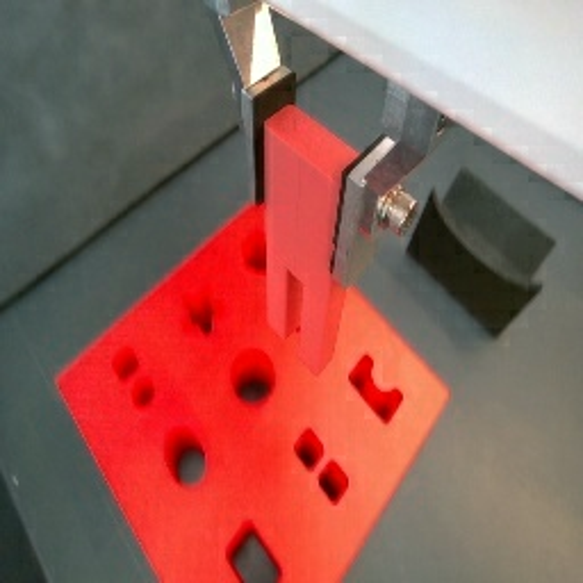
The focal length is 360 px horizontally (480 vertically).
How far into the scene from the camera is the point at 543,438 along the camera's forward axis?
33.4 centimetres

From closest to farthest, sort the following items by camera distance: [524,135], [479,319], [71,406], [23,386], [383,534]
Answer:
[524,135] < [71,406] < [383,534] < [23,386] < [479,319]

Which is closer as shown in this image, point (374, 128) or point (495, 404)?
point (495, 404)

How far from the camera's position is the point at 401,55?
7.4 centimetres

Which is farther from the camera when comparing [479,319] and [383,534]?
[479,319]

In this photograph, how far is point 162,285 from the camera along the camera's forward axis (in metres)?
0.321

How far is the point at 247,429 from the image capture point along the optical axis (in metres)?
0.275

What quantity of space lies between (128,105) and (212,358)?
25.0 cm

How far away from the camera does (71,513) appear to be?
28.8cm

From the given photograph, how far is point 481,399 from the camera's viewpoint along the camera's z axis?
347 mm

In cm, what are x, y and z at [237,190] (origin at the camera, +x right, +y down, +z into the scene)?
(-5.7, -9.6, 43.8)

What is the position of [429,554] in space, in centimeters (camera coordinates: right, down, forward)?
(11.9, 16.1, 29.1)

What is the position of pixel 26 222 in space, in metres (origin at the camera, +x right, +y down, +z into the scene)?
(-0.258, -0.054, 0.353)

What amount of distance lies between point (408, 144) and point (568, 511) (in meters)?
0.342

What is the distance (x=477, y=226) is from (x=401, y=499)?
0.260 m

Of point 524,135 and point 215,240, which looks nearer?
point 524,135

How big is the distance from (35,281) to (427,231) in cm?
41.4

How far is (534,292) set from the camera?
1.052 ft

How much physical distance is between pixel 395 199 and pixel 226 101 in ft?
1.334

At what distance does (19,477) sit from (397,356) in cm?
32.9

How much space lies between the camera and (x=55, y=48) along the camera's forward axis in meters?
0.349

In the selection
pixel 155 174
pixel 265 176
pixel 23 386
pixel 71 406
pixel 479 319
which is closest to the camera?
pixel 265 176

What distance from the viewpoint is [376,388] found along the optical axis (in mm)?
297
